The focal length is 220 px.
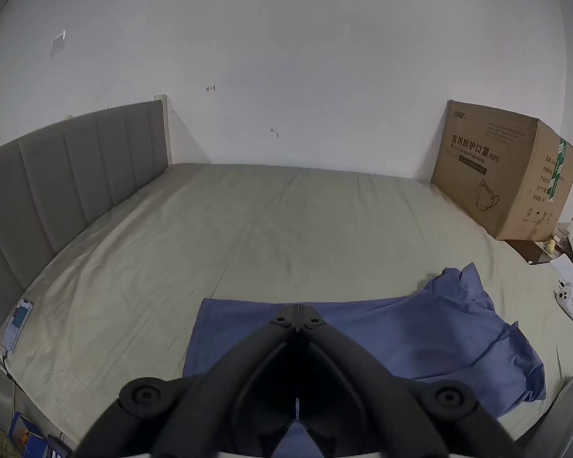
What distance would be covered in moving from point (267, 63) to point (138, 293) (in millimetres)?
1039

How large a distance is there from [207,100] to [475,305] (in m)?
1.299

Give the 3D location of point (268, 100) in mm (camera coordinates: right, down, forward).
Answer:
(-94, -614, 945)

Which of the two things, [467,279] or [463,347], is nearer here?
[463,347]

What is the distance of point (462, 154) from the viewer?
0.809 metres

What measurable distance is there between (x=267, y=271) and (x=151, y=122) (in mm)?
907

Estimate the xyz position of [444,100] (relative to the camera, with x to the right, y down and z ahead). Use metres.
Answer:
(0.853, -0.682, 0.851)

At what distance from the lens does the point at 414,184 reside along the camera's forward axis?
101.8 centimetres

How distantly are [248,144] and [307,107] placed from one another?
34.8cm

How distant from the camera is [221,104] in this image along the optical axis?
3.138ft

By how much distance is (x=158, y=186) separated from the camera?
84.5cm

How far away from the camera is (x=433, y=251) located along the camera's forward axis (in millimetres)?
540

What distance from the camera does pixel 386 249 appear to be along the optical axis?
1.807ft

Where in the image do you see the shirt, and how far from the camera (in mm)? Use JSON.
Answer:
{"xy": [392, 340], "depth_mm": 327}

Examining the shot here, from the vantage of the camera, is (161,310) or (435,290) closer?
(161,310)

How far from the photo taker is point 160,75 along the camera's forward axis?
85.4 cm

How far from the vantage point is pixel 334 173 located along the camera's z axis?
104.1 centimetres

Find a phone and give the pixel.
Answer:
(18, 324)

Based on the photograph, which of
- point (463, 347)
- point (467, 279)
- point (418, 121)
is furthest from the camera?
point (418, 121)
